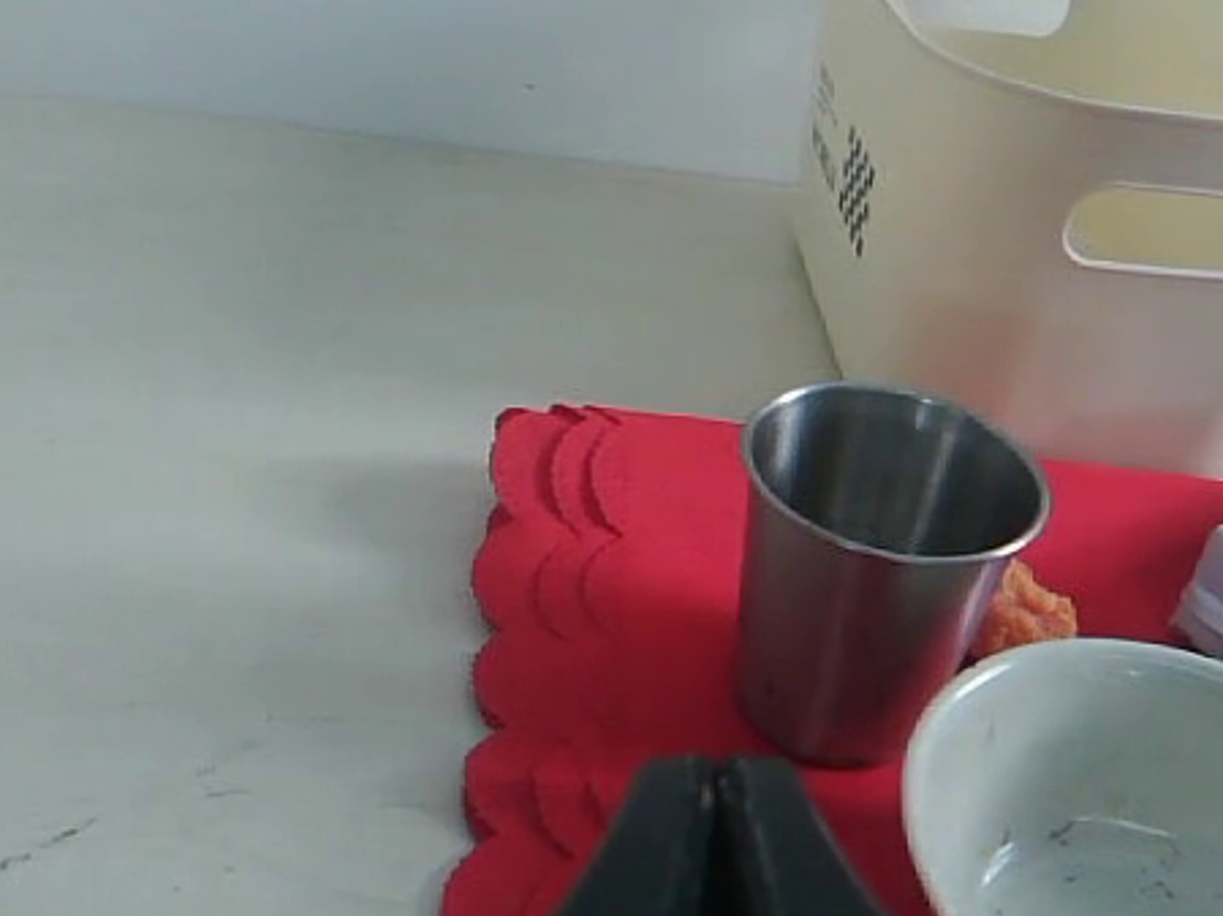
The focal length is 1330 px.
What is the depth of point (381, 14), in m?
0.622
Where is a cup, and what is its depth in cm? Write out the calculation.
Location: (895, 506)
Endpoints: (888, 755), (897, 389)
Apparent size = sqrt((897 - 888)^2 + (755 - 389)^2) = 366 px
Real size ≈ 9.6 cm
Depth = focal length * real size / apparent size = 1330 * 9.6 / 366 = 34.9 cm
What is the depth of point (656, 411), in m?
0.486
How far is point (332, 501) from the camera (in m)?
0.418
